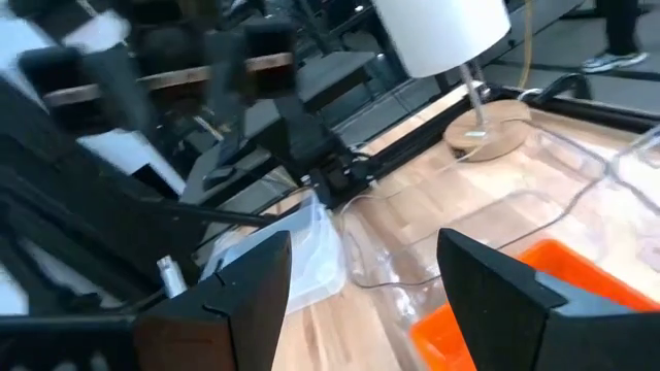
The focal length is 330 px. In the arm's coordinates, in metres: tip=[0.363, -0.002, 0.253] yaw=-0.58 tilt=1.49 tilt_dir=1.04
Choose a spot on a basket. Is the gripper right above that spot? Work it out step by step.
Basket: pixel (441, 338)
Where the gripper would land: below the picture
Offset right in the picture ≈ -0.022 m
Offset up in the picture ≈ 0.121 m
Picture right, in the arm's axes = (cos(yaw), sin(yaw)) = (cos(-0.58), sin(-0.58)) = (0.836, -0.548)
Picture up, in the arm's axes = (-sin(yaw), cos(yaw)) = (0.548, 0.836)
Move = offset right × picture right + offset up × picture up = -0.022 × (0.836, -0.548) + 0.121 × (0.548, 0.836) = (0.048, 0.113) m
Target = tip + move = (0.363, -0.002) + (0.048, 0.113) = (0.411, 0.111) m
Length of the move = √(0.048² + 0.113²) = 0.123 m
Lined up (within 0.02 m)? 0.123 ≥ 0.02, so no
